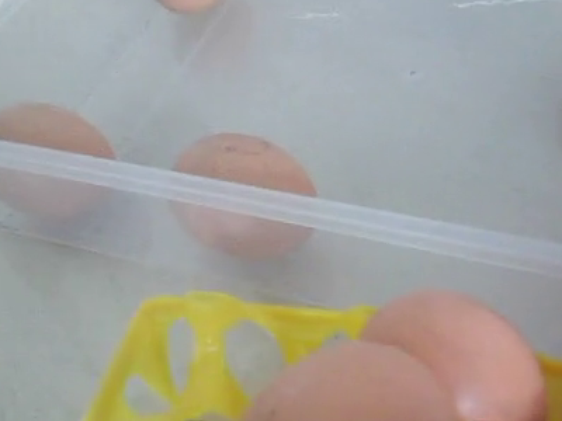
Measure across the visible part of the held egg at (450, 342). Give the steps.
Actual size ≈ 4.1 cm
Endpoints: (400, 300), (541, 420)
Apparent size = √((541 − 400)² + (420 − 300)²) = 185 px
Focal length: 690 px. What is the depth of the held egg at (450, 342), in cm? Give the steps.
Depth = focal length × actual size ÷ apparent size = 690 × 4.1 ÷ 185 = 15.3 cm
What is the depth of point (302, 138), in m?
0.304
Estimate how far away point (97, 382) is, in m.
0.240
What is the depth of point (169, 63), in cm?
34.9
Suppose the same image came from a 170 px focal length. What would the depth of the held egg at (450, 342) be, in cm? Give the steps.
Depth = focal length × actual size ÷ apparent size = 170 × 4.1 ÷ 185 = 3.8 cm
